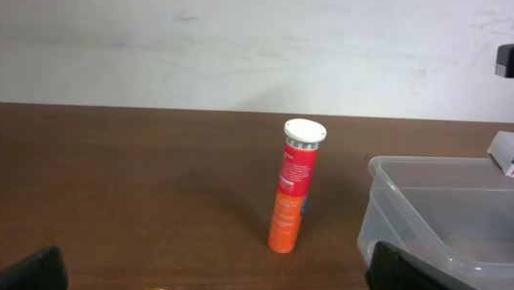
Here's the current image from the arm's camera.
the white cardboard box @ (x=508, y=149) camera depth ... 26.1 cm.
sideways alignment to the white cardboard box ... Right by 24.2 cm.
